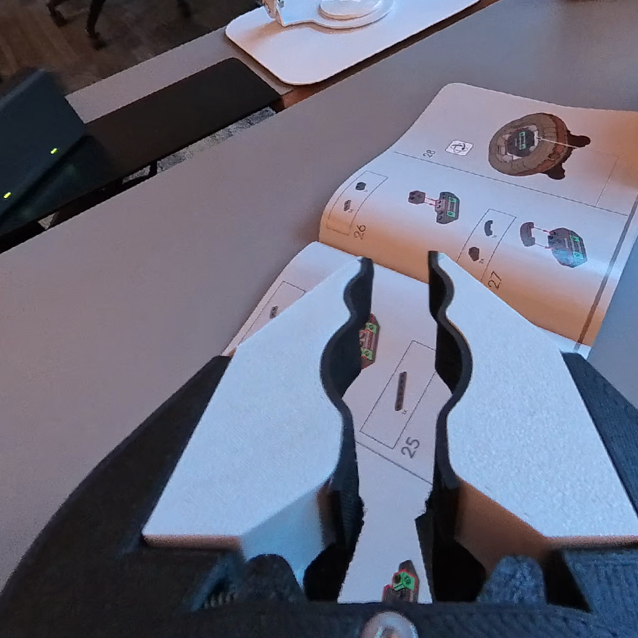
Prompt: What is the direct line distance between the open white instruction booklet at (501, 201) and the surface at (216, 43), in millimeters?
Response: It comes to 365 mm.

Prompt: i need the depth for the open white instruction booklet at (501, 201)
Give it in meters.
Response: Somewhere near 0.284 m.

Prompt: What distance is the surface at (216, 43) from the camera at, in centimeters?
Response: The surface at (216, 43) sits about 50.2 cm away.

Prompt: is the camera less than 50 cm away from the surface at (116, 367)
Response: Yes

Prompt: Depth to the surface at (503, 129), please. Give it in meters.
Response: I'd estimate 0.334 m.

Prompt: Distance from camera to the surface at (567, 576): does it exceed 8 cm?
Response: No

